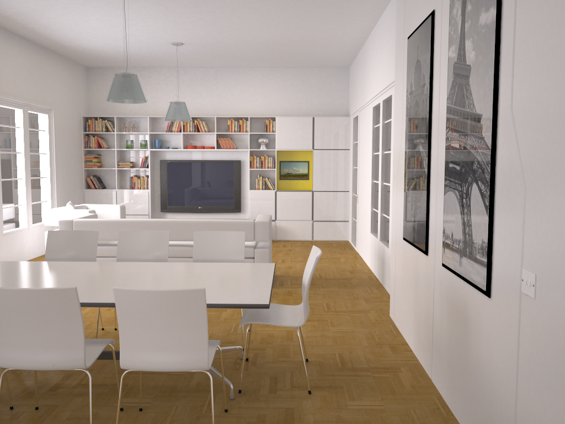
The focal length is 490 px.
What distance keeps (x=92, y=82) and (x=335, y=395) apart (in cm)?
884

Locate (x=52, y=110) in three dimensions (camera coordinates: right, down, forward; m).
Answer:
(-4.01, -1.59, 8.52)

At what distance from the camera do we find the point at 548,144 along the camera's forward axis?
1.95m

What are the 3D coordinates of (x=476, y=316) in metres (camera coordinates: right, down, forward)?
(1.07, 0.63, 2.69)

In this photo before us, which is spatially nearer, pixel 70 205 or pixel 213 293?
pixel 213 293

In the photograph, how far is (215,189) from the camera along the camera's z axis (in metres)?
10.0

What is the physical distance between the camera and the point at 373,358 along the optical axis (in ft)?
12.9

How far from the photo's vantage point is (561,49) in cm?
186

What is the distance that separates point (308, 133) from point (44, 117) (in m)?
4.78

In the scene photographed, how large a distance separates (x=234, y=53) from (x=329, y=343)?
6.04 metres

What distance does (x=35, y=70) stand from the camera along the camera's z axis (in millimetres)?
7973

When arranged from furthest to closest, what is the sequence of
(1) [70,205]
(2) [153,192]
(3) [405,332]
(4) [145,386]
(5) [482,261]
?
(2) [153,192]
(1) [70,205]
(3) [405,332]
(4) [145,386]
(5) [482,261]

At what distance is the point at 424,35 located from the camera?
12.2 ft

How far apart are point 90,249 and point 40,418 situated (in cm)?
177

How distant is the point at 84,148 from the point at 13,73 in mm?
2645

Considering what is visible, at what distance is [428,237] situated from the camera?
143 inches

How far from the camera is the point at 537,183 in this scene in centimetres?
203

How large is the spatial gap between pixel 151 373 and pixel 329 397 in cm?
134

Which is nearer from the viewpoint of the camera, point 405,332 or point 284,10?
point 405,332

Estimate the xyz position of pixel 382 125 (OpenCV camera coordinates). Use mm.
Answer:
(1308, -994, 6390)

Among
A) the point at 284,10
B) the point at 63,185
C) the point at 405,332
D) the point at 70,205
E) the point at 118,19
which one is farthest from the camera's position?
the point at 63,185

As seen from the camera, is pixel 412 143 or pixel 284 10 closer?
pixel 412 143

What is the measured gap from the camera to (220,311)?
517cm
